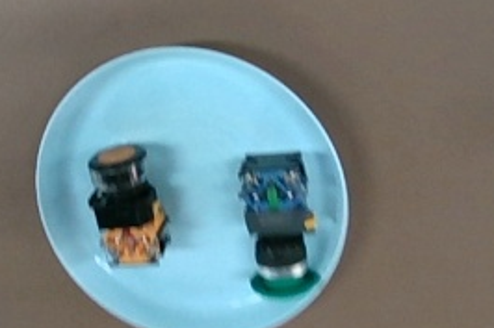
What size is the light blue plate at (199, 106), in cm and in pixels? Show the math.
True span: about 18.6 cm
Edge pixels: (49, 124), (335, 266)
Span in pixels = sqrt((335 - 49)^2 + (266 - 124)^2) = 319 px
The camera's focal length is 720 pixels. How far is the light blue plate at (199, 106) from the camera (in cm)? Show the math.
Distance from the camera = focal length * true span / span in pixels = 720 * 18.6 / 319 = 42.0 cm
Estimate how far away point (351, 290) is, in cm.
43.0
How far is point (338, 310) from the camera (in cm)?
43.7
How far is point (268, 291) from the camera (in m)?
0.41
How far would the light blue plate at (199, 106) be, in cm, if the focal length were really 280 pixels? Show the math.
Distance from the camera = focal length * true span / span in pixels = 280 * 18.6 / 319 = 16.3 cm
